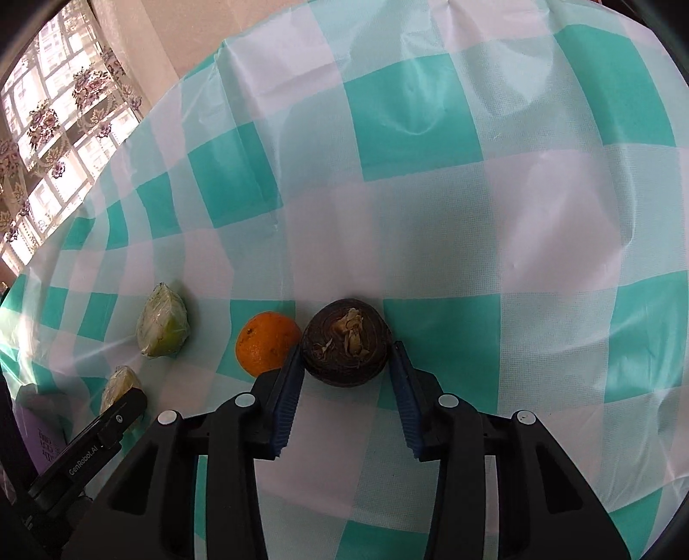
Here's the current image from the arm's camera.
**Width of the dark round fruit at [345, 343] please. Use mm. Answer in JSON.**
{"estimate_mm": 40}

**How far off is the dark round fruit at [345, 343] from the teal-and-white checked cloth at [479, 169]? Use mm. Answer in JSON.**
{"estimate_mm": 94}

